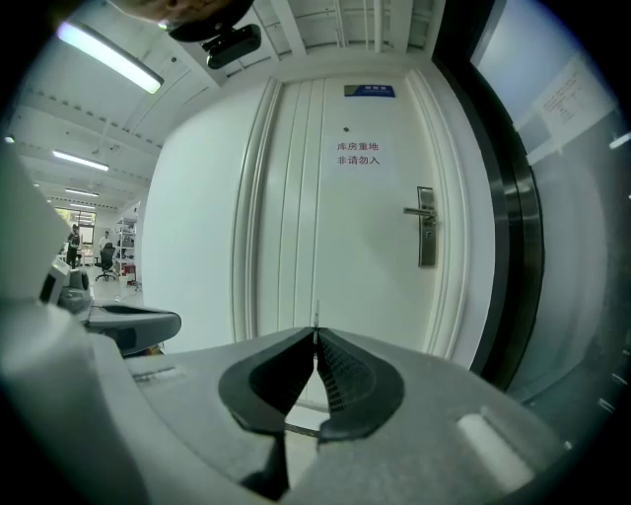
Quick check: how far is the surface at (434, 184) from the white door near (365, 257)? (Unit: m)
Estimated: 0.439 metres.
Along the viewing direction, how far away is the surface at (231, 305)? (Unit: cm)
63.2 centimetres.
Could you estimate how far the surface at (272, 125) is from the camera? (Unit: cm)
65.2 centimetres or so.
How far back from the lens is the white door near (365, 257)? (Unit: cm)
Its depth is about 55.9 centimetres.
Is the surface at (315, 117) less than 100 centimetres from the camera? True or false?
true
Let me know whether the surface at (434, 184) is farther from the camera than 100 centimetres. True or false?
false
